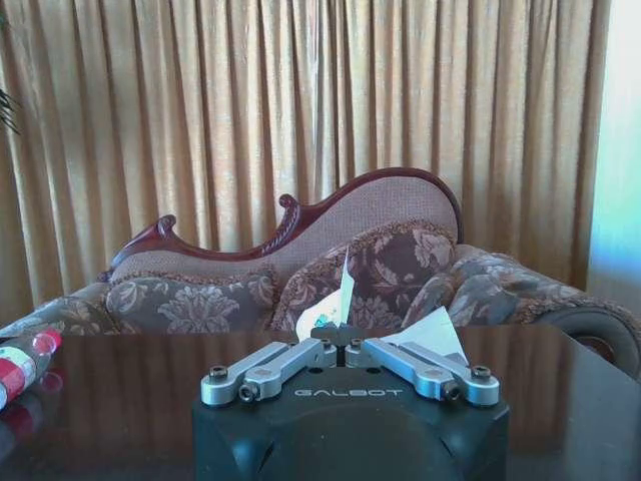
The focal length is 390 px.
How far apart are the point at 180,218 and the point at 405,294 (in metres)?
1.454

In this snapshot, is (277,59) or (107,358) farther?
(277,59)

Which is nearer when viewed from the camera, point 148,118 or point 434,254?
point 434,254

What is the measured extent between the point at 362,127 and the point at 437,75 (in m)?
0.523

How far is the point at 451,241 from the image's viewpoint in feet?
5.248

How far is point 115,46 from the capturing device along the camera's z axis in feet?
7.124

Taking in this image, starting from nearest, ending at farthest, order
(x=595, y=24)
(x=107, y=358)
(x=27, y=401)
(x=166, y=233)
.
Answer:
(x=27, y=401) → (x=107, y=358) → (x=166, y=233) → (x=595, y=24)

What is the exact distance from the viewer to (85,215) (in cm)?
234.2

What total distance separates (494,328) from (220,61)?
2091 mm

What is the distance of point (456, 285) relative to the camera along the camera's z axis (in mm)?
1312

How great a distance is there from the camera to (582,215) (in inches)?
92.16

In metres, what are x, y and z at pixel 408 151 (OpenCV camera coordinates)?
(0.545, -0.541, 2.331)

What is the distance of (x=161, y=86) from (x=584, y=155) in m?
2.486

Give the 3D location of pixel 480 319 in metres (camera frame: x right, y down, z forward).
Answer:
(0.423, 0.198, 1.009)

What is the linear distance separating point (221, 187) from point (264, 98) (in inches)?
22.40

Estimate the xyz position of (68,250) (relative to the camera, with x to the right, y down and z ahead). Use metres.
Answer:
(-1.496, 0.044, 2.343)

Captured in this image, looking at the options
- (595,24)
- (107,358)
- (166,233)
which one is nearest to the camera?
(107,358)

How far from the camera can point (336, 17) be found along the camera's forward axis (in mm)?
2175

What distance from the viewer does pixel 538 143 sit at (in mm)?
2323

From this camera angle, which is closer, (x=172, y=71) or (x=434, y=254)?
(x=434, y=254)

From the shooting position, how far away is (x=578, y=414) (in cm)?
42.6

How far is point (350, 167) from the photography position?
233.6cm

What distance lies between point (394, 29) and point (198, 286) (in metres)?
1.771
